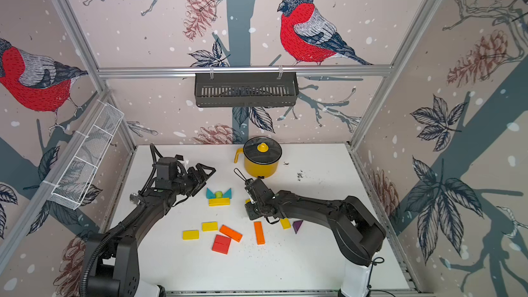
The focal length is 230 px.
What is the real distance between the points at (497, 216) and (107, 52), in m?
1.31
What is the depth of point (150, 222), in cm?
57.0
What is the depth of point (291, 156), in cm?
119.8
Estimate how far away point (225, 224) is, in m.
0.95
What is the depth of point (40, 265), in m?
0.68
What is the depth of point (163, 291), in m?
0.69
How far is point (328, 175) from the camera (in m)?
1.12
